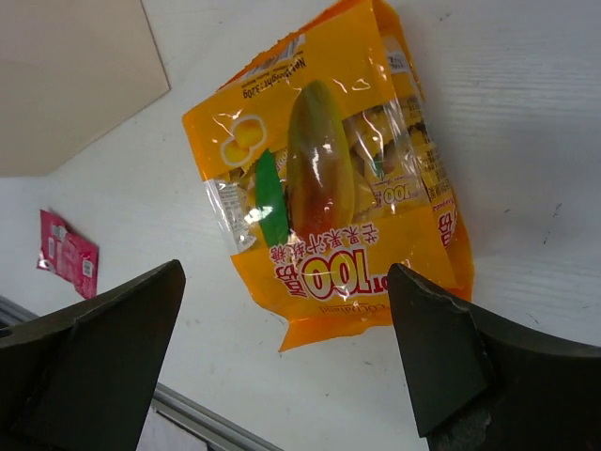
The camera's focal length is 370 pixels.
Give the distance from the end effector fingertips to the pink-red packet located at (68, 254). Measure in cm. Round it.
42

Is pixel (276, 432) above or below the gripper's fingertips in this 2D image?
Below

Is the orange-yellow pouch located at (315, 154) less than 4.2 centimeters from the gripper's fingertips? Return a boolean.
False

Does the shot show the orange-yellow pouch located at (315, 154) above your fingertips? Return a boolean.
True

